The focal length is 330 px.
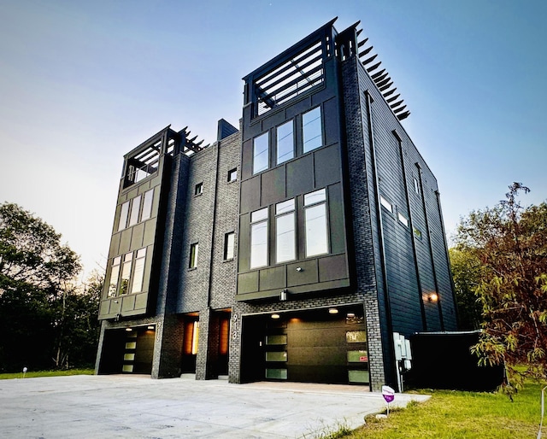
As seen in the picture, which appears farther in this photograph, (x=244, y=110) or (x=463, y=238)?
(x=463, y=238)

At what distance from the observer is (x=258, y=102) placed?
14.0 metres

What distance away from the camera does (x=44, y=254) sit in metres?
24.3

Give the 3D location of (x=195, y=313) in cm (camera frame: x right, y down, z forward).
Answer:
(-337, 407, 1403)

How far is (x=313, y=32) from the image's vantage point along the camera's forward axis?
1200 cm

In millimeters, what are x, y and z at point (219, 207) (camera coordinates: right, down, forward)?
(-2405, -511, 14422)

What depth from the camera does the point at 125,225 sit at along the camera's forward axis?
58.5 feet

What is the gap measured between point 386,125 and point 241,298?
8754mm

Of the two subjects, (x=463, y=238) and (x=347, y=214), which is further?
(x=463, y=238)

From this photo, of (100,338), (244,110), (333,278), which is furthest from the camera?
(100,338)

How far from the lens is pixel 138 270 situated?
51.9ft

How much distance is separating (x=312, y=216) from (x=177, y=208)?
8204 mm

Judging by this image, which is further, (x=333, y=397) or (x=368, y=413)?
(x=333, y=397)

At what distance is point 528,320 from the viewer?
3.16 m

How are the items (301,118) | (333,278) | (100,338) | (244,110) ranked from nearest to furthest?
(333,278) < (301,118) < (244,110) < (100,338)

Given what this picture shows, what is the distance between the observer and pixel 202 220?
15.1 meters

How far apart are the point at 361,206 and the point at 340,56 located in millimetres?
6042

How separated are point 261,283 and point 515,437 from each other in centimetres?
761

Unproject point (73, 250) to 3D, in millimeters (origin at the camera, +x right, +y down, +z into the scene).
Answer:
(-15865, 2480, 25875)

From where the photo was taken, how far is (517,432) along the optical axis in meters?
4.14

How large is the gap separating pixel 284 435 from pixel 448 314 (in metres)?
14.3

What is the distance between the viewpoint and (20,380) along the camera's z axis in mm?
13227

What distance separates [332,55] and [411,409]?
35.5 ft
